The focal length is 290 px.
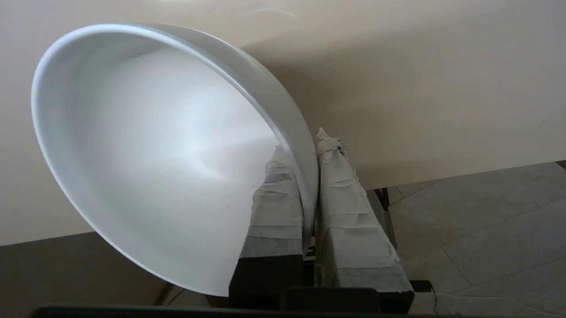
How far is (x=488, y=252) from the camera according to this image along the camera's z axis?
1.34 m

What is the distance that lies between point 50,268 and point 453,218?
58.31 inches

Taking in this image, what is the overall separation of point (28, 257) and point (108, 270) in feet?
0.78

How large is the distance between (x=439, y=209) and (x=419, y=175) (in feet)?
4.08

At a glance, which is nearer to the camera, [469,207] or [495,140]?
[495,140]

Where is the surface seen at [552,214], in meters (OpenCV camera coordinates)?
(1.119, 0.229, 1.183)

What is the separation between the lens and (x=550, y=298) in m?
1.43

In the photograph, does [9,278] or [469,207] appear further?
[469,207]

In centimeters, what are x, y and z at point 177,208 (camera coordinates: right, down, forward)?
(-8.0, 3.5, 20.8)

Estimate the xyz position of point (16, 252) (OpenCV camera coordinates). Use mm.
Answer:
(-658, 225, 681)

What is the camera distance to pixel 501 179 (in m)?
1.14

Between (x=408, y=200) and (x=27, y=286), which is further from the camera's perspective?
(x=408, y=200)

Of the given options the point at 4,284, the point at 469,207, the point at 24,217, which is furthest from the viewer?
the point at 469,207

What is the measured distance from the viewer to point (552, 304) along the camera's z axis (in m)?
1.45

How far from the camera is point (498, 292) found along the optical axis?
4.821 ft

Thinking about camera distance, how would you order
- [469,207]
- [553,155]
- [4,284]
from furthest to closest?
1. [469,207]
2. [4,284]
3. [553,155]

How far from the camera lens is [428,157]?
0.18m

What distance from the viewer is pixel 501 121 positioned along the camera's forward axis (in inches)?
6.75

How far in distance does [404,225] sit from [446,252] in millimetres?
275

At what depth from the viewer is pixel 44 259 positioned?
735mm

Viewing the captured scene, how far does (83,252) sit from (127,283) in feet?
0.65

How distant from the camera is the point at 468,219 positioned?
126.2cm

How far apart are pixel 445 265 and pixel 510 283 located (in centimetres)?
34.8
